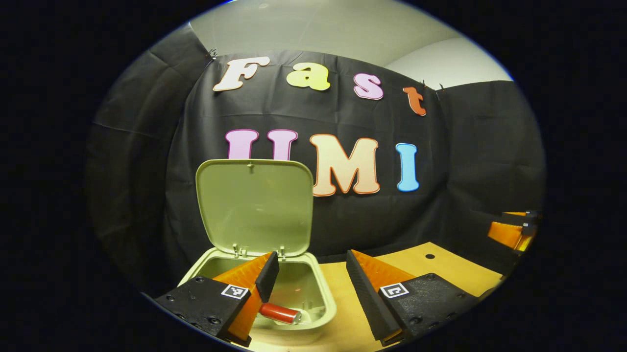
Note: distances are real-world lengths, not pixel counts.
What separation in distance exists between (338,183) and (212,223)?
524 mm

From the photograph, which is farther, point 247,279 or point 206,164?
point 206,164

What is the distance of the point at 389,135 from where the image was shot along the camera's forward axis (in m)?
0.694

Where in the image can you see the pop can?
(280, 313)

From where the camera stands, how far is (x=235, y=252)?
0.731 ft

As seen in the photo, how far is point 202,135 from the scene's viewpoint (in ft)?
1.764

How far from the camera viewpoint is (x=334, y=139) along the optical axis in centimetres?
64.8

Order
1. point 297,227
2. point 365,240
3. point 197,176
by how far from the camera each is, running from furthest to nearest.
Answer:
point 365,240
point 297,227
point 197,176

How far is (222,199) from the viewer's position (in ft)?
0.654

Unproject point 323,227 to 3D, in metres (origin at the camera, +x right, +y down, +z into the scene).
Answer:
(0.043, 0.245, 0.651)

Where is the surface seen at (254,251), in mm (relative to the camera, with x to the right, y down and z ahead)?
(-104, 149, 235)

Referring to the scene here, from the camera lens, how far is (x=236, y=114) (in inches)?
22.13

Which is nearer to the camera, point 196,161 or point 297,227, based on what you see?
point 297,227

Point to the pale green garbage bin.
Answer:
[321,313]

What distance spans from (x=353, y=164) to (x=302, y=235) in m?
0.497

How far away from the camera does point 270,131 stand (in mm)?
587

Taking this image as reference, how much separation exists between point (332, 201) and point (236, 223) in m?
0.480

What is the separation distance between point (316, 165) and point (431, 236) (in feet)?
3.183

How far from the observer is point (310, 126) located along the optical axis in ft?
2.058
